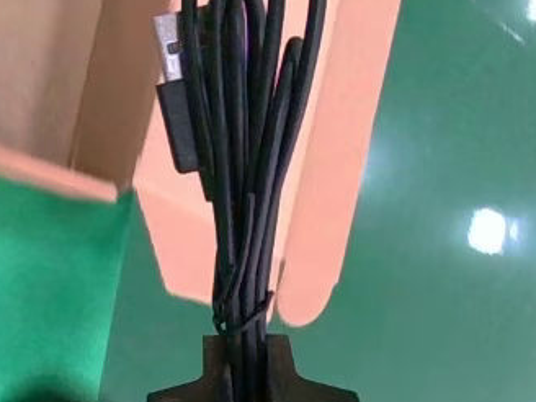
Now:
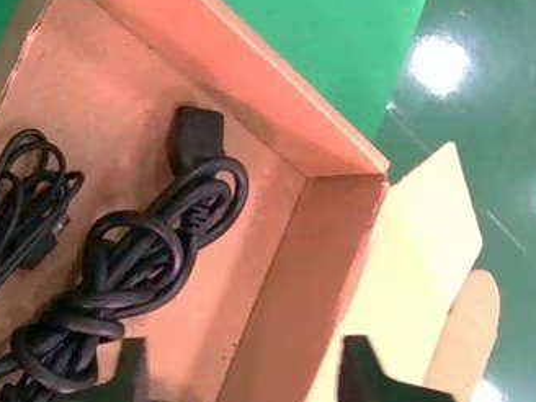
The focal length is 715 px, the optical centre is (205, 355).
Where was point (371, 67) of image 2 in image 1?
out of view
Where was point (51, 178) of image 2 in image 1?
out of view
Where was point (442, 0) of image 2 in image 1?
out of view
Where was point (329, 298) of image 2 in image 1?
out of view
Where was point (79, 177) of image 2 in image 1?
out of view
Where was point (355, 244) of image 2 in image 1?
out of view
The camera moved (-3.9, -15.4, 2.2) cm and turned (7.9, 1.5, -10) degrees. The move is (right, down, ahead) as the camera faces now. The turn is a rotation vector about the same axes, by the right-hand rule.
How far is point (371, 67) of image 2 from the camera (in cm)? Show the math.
In image 1: out of view, so can't triangulate
Depth ≈ 38.5 cm
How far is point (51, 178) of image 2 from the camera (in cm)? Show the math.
In image 1: out of view, so can't triangulate
Depth ≈ 27.1 cm
